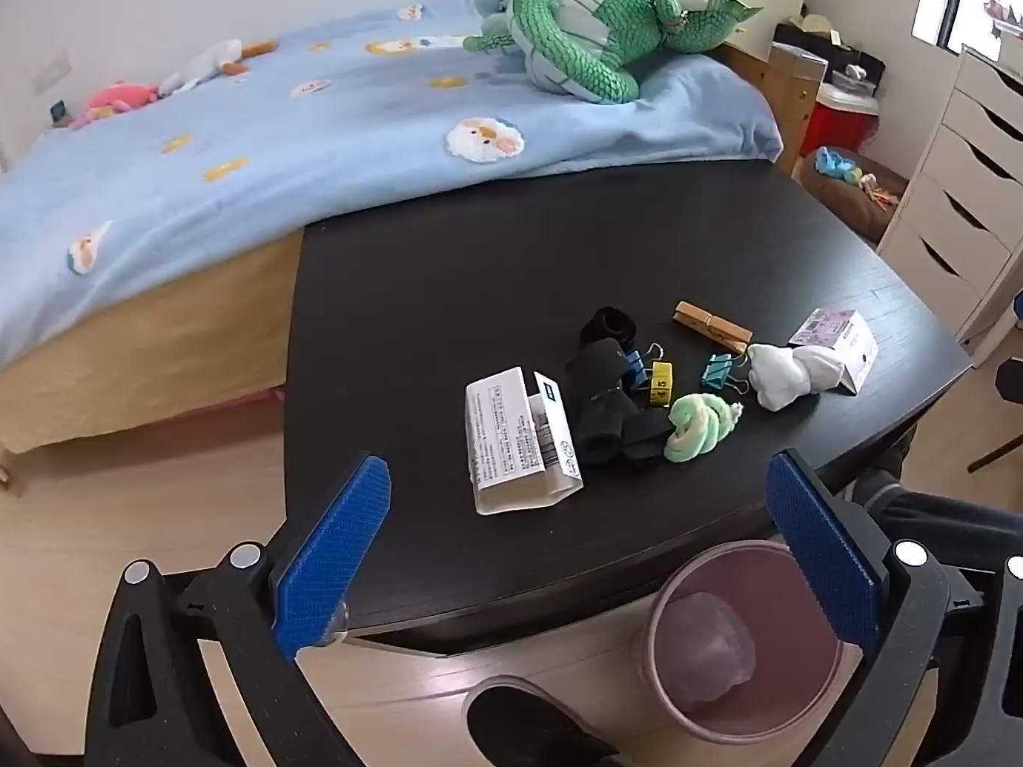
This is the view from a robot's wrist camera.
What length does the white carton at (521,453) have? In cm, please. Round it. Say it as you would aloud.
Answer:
Eight centimetres
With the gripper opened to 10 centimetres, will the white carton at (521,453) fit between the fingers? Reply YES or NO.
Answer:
YES
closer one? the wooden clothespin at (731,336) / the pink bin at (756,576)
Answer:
The wooden clothespin
